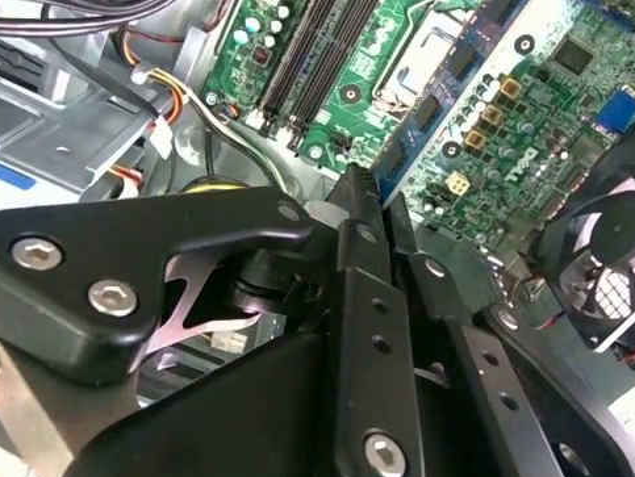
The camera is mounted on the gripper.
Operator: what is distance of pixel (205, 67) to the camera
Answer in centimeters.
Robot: 31.9 centimeters or so.
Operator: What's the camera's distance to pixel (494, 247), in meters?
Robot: About 0.369 meters.
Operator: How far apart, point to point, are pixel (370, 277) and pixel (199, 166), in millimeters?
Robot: ~272 millimeters
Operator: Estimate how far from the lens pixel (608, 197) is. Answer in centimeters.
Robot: I'd say 27.3 centimeters.
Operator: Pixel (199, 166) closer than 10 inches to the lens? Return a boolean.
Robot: False
